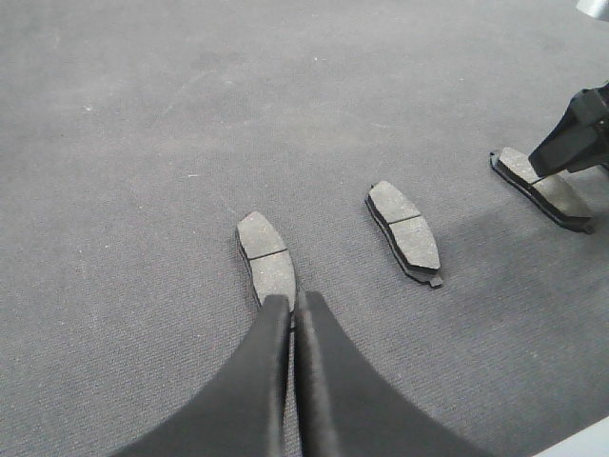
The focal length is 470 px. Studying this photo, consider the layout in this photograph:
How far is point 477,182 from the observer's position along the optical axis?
452mm

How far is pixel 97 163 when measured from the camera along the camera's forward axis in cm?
46.1

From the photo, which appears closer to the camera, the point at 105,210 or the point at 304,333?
the point at 304,333

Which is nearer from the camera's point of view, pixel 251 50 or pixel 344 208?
pixel 344 208

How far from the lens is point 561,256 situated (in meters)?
0.395

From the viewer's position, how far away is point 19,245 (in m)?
0.392

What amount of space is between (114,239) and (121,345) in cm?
9.9

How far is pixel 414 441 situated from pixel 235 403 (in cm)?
2.8

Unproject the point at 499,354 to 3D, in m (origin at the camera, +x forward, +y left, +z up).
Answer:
(0.337, -0.146, -0.102)

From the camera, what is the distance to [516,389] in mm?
321

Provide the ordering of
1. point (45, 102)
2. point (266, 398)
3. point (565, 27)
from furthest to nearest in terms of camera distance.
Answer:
point (565, 27), point (45, 102), point (266, 398)

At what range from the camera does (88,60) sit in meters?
0.591

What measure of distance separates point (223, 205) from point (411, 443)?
0.374 m

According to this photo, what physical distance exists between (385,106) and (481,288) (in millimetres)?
246

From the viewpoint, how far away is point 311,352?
92mm

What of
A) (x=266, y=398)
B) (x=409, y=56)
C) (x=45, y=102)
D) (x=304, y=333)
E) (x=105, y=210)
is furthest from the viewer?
(x=409, y=56)

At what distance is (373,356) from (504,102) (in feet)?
1.180

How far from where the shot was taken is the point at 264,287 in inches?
13.98

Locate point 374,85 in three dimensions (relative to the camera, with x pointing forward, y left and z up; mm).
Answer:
(562, -97, 149)

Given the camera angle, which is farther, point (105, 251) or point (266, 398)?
point (105, 251)

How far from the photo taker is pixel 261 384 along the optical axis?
0.081m

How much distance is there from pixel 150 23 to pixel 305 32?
217 mm

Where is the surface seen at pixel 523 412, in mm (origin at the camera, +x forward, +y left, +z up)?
(312, -152, -133)
